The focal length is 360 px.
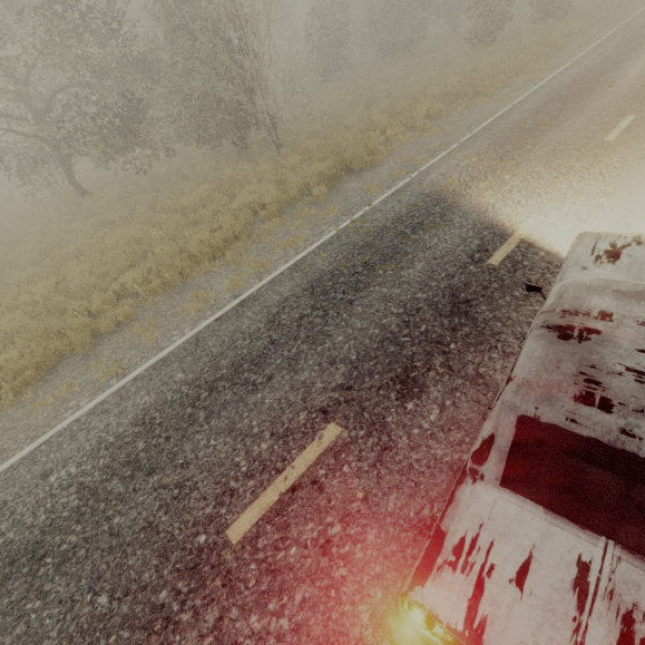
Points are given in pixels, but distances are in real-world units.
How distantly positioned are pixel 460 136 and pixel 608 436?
1115 centimetres

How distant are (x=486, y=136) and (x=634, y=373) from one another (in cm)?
978

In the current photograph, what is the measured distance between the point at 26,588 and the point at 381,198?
342 inches

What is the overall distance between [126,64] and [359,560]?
17556mm

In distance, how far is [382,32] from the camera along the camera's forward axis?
2498 centimetres

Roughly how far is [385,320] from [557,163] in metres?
5.58

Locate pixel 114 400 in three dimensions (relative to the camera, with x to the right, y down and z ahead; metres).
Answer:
(-3.21, 1.21, 5.61)

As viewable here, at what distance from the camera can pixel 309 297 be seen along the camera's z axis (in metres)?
6.14

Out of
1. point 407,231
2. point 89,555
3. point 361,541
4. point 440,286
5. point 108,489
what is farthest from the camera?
point 407,231

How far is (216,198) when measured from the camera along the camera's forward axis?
11625 millimetres

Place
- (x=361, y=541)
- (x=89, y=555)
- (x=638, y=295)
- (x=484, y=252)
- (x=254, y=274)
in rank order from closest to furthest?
(x=638, y=295) → (x=361, y=541) → (x=89, y=555) → (x=484, y=252) → (x=254, y=274)

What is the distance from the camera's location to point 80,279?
359 inches

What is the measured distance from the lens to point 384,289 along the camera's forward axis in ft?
18.6

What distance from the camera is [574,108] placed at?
9.33 meters

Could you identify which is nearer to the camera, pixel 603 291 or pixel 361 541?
pixel 603 291

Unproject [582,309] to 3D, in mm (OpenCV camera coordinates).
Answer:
(1860, -95, 2492)

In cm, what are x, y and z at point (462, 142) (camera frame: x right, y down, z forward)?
(398, -509, 997)

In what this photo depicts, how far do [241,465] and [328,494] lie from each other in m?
1.09

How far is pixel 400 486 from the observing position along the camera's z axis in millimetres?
3338

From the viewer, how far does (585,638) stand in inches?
67.0

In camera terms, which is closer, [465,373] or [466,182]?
[465,373]

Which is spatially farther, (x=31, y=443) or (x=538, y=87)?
(x=538, y=87)

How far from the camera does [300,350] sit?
5155mm
